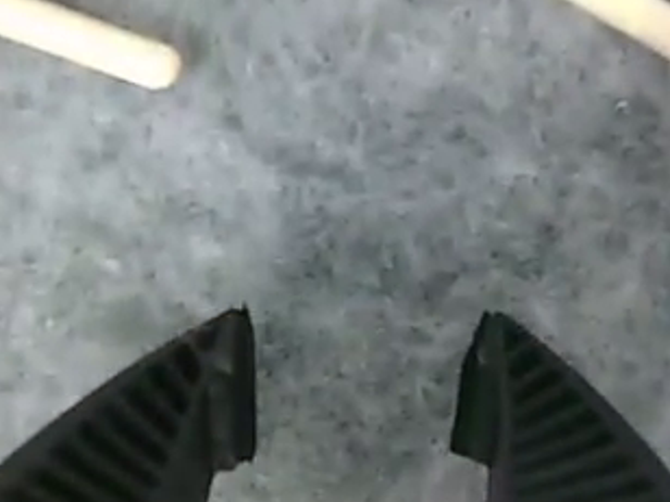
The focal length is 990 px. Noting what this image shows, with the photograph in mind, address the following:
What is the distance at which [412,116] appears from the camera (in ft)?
0.409

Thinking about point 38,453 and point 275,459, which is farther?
point 275,459

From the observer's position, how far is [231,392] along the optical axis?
113mm

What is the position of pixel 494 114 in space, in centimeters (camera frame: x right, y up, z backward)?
(2.0, 1.7, -12.6)

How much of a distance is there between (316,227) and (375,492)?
0.038 meters

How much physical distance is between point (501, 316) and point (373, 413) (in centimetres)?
2.2

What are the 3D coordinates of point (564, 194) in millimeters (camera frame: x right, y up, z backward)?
(30, 7, -129)

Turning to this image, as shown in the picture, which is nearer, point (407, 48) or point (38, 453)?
point (38, 453)

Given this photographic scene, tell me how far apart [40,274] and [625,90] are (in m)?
0.078

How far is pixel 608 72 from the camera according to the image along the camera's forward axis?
126 mm

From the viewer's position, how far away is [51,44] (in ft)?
0.381

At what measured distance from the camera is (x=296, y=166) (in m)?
0.125

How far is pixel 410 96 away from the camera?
124 millimetres

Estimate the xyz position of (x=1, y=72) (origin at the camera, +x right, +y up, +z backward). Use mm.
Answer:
(-41, 22, -118)

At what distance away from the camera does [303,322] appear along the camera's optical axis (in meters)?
0.131

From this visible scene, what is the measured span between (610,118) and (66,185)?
7.0 centimetres

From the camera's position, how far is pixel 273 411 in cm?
13.3

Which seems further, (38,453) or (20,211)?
(20,211)

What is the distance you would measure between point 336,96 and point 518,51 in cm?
2.4

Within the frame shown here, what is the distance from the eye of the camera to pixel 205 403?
111mm

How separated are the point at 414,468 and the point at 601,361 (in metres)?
0.029
